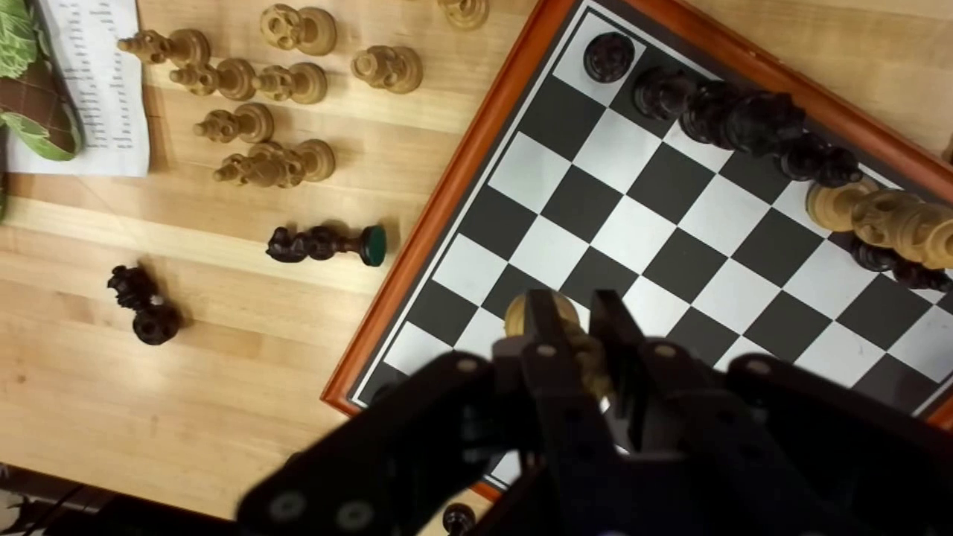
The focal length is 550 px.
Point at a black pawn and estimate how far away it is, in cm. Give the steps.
Location: (610, 50)
Edge pixels: (594, 79), (622, 35)
Span in the image = √((622 - 594)² + (79 - 35)²) = 52 px
True span ≈ 2.9 cm
Depth = focal length · true span / span in the image = 550 · 2.9 / 52 = 30.7 cm
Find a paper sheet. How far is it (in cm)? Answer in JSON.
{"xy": [87, 23], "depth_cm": 39.1}
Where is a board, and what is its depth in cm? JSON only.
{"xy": [584, 203], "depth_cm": 35.4}
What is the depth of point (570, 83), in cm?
33.3
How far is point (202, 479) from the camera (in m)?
0.511
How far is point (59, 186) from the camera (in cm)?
43.9
